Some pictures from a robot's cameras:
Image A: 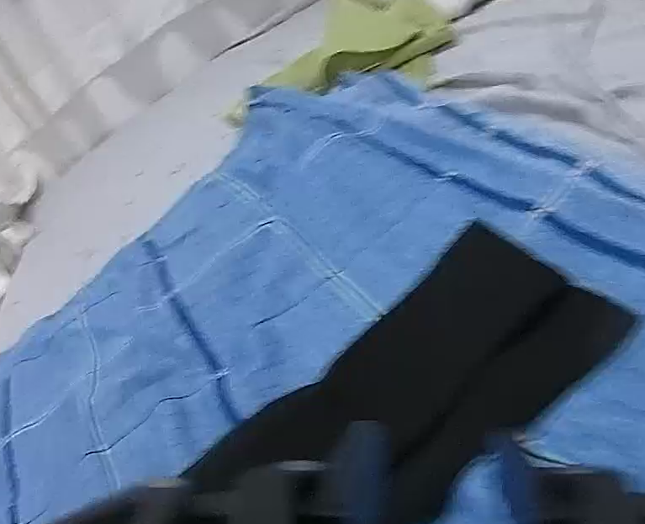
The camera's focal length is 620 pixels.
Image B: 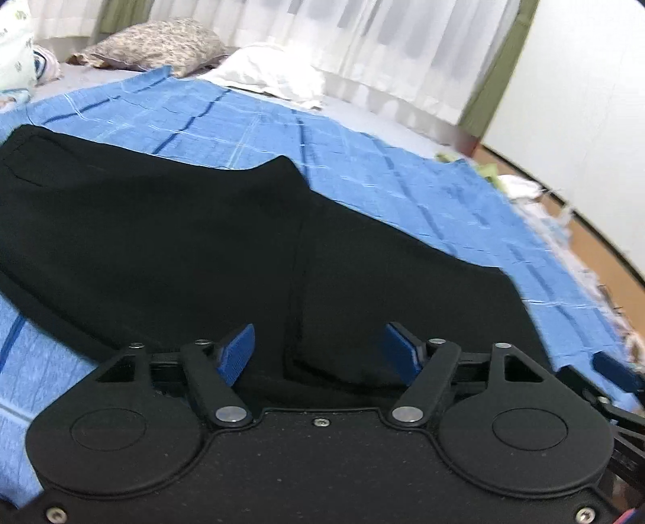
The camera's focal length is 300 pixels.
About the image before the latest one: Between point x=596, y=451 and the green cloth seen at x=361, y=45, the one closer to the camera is point x=596, y=451.
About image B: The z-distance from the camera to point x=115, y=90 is 47.1 centimeters.
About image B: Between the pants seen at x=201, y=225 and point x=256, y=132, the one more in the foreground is the pants seen at x=201, y=225.
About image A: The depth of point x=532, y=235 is 32.1 centimeters.
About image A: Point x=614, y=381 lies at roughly 22.1 centimeters from the camera.
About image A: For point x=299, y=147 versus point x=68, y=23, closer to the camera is point x=299, y=147.
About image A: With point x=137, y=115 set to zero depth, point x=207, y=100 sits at -34.7 centimeters.
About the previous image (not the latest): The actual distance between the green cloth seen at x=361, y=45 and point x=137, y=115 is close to 99.9 centimeters.
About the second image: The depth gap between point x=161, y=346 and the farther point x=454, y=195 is 53.8 centimeters.
